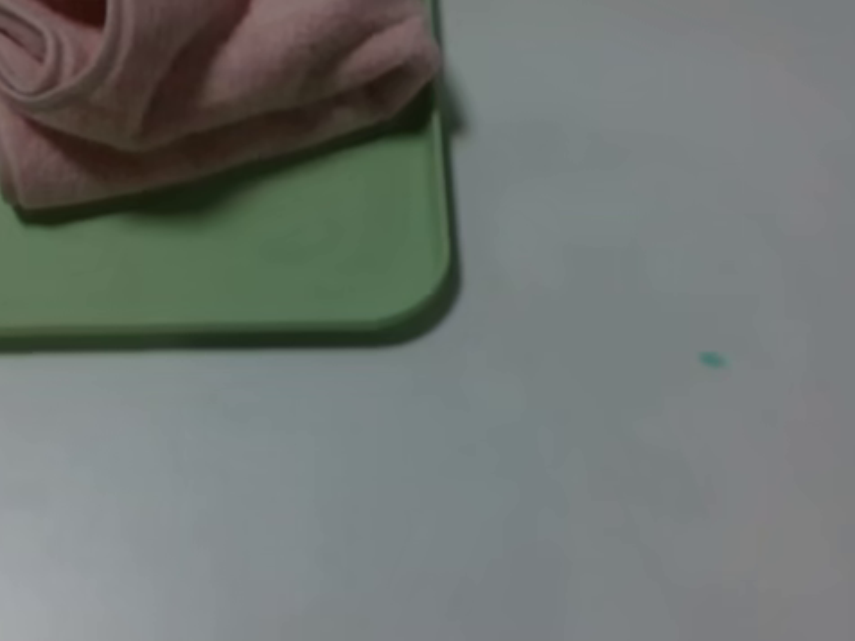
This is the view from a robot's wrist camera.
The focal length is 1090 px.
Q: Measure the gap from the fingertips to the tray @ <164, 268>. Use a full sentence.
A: The straight-line distance between the gripper tips and the tray @ <164, 268> is 0.321 m.
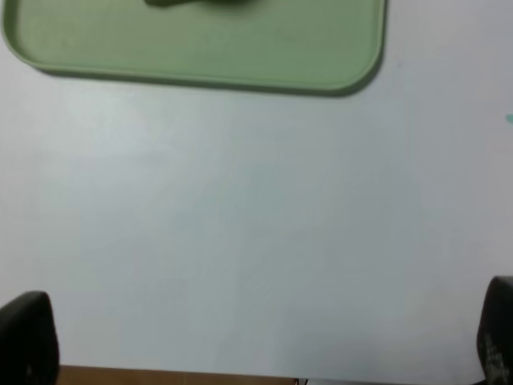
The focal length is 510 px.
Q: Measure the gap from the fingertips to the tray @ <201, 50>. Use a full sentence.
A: The straight-line distance between the gripper tips and the tray @ <201, 50> is 0.289 m.
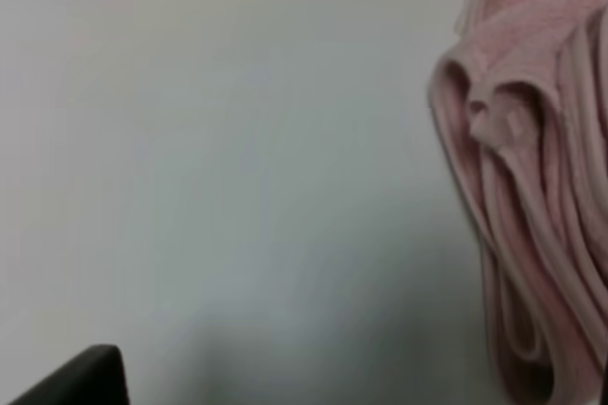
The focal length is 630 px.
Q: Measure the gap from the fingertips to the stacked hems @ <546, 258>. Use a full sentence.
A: The straight-line distance between the gripper tips and the stacked hems @ <546, 258> is 0.102 m.
